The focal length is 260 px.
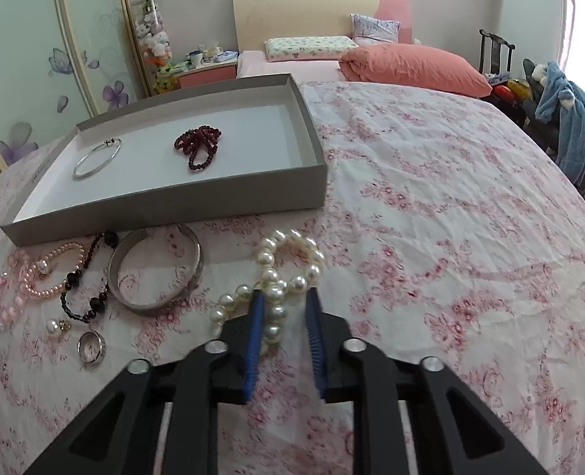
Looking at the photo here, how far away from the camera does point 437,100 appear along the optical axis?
12.29 inches

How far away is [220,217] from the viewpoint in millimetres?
165

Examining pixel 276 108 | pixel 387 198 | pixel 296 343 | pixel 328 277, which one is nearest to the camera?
pixel 296 343

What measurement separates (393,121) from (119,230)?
0.931ft

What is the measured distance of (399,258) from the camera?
14.3cm

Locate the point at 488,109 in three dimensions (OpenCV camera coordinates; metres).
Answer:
(0.352, -0.225, 0.320)

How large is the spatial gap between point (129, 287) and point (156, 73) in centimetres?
217.3

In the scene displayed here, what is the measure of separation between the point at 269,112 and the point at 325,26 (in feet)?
6.559

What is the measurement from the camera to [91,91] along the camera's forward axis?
3.327 ft

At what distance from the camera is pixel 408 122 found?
0.251 meters

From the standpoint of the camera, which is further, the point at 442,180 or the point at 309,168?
the point at 442,180

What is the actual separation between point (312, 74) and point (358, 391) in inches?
57.67

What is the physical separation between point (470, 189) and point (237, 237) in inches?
7.55

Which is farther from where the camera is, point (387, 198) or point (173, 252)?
point (387, 198)

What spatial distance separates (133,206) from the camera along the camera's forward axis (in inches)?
5.65

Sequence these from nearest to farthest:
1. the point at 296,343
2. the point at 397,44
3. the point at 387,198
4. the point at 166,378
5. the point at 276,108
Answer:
the point at 166,378
the point at 296,343
the point at 387,198
the point at 276,108
the point at 397,44

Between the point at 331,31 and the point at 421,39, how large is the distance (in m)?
0.921

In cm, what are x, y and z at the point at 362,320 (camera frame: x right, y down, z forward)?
(3.5, 4.1, 12.2)

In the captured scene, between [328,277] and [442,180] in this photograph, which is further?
[442,180]

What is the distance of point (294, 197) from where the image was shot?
15.8 centimetres

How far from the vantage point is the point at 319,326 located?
9.2 cm

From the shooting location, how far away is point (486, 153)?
218mm

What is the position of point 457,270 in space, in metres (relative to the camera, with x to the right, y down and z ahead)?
(0.101, 0.021, 0.135)
